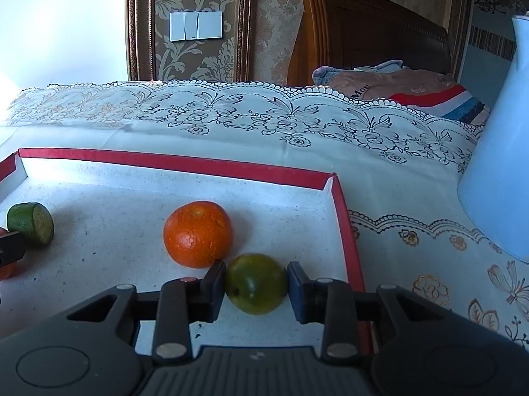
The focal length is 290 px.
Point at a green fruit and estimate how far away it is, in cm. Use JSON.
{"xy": [256, 285], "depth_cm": 12.7}
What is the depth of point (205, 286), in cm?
10.1
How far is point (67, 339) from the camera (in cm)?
5.2
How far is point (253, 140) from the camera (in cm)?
33.8
